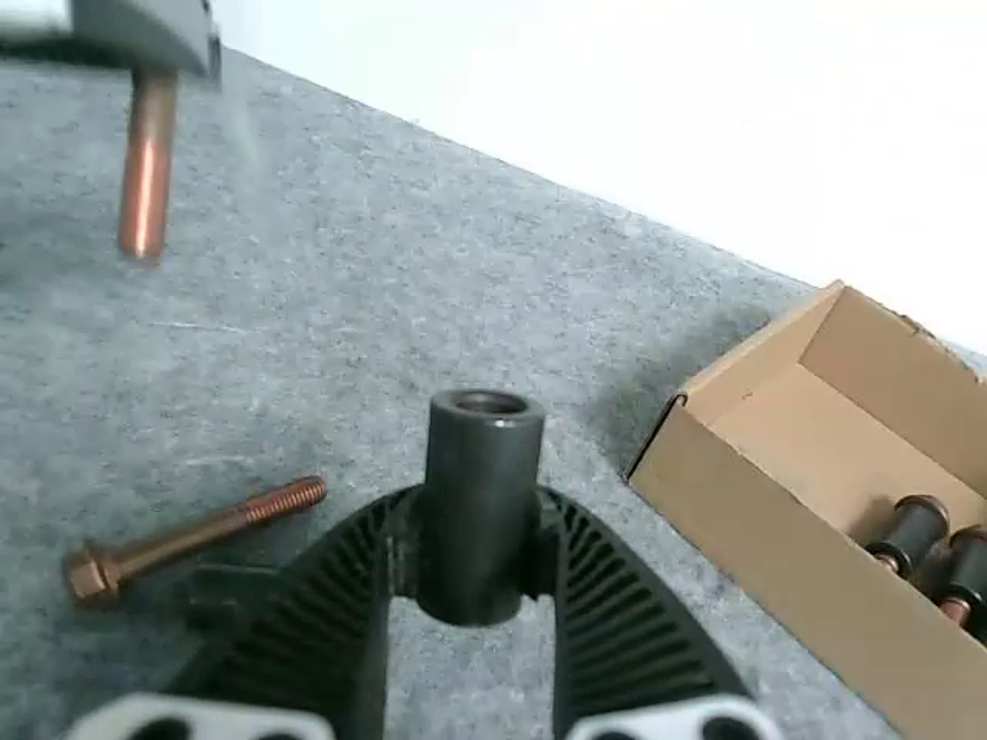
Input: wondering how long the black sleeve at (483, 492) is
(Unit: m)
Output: Around 0.038 meters long.
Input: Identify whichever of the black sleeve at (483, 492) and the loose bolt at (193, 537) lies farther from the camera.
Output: Probably the loose bolt.
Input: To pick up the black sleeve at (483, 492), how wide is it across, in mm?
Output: The black sleeve at (483, 492): about 20 millimeters.
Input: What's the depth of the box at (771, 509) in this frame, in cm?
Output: Depth: 22.8 centimeters.
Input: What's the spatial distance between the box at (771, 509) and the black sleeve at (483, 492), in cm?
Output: Straight line: 15.4 centimeters.
